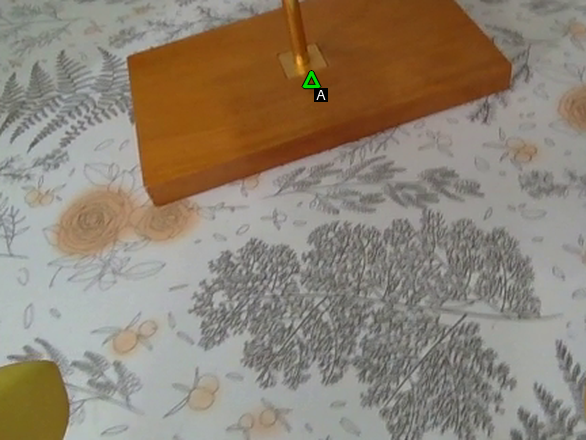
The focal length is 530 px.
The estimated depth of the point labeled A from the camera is 309 mm.
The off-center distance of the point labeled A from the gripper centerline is 4 mm to the left.
